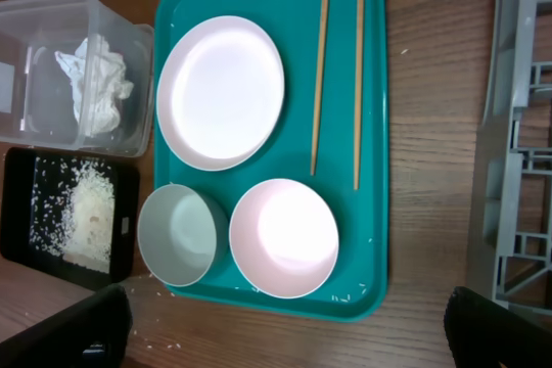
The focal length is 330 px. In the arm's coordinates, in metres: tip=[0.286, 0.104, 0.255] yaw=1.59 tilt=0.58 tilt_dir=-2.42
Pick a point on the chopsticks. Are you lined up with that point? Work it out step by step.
Chopsticks: at (318, 92)
Spot straight below the gripper: (386, 220)
Error right in the image ≈ -0.073 m
Error up in the image ≈ 0.133 m
Image right, in the arm's axes = (cos(yaw), sin(yaw)) = (cos(1.59), sin(1.59)) = (-0.019, 1.000)
Image up, in the arm's axes = (-sin(yaw), cos(yaw)) = (-1.000, -0.019)
Move = error right · image right + error up · image up = -0.073 · (-0.019, 1.000) + 0.133 · (-1.000, -0.019) = (-0.132, -0.076) m
New position = tip + move = (0.286, 0.104) + (-0.132, -0.076) = (0.154, 0.028) m
Length of the move = √((-0.132)² + (-0.076)²) = 0.152 m
Lined up (within 0.02 m)? 0.152 ≥ 0.02, so no
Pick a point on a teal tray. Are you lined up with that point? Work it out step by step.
Teal tray: at (372, 153)
Spot straight below the gripper: (386, 220)
Error right in the image ≈ -0.016 m
Error up in the image ≈ 0.066 m
Image right, in the arm's axes = (cos(yaw), sin(yaw)) = (cos(1.59), sin(1.59)) = (-0.019, 1.000)
Image up, in the arm's axes = (-sin(yaw), cos(yaw)) = (-1.000, -0.019)
Move = error right · image right + error up · image up = -0.016 · (-0.019, 1.000) + 0.066 · (-1.000, -0.019) = (-0.066, -0.017) m
New position = tip + move = (0.286, 0.104) + (-0.066, -0.017) = (0.220, 0.087) m
Length of the move = √((-0.066)² + (-0.017)²) = 0.068 m
Lined up (within 0.02 m)? 0.068 ≥ 0.02, so no
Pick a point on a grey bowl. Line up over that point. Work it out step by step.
Grey bowl: at (176, 234)
Spot straight below the gripper: (386, 220)
Error right in the image ≈ -0.261 m
Error up in the image ≈ -0.033 m
Image right, in the arm's axes = (cos(yaw), sin(yaw)) = (cos(1.59), sin(1.59)) = (-0.019, 1.000)
Image up, in the arm's axes = (-sin(yaw), cos(yaw)) = (-1.000, -0.019)
Move = error right · image right + error up · image up = -0.261 · (-0.019, 1.000) + (-0.033) · (-1.000, -0.019) = (0.038, -0.260) m
New position = tip + move = (0.286, 0.104) + (0.038, -0.260) = (0.324, -0.156) m
Length of the move = √(0.038² + (-0.260)²) = 0.263 m
Already lined up (within 0.02 m)? 0.263 ≥ 0.02, so no
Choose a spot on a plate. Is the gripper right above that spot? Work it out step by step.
Plate: at (221, 92)
Spot straight below the gripper: (386, 220)
Error right in the image ≈ -0.201 m
Error up in the image ≈ 0.147 m
Image right, in the arm's axes = (cos(yaw), sin(yaw)) = (cos(1.59), sin(1.59)) = (-0.019, 1.000)
Image up, in the arm's axes = (-sin(yaw), cos(yaw)) = (-1.000, -0.019)
Move = error right · image right + error up · image up = -0.201 · (-0.019, 1.000) + 0.147 · (-1.000, -0.019) = (-0.143, -0.204) m
New position = tip + move = (0.286, 0.104) + (-0.143, -0.204) = (0.143, -0.100) m
Length of the move = √((-0.143)² + (-0.204)²) = 0.249 m
Lined up (within 0.02 m)? 0.249 ≥ 0.02, so no
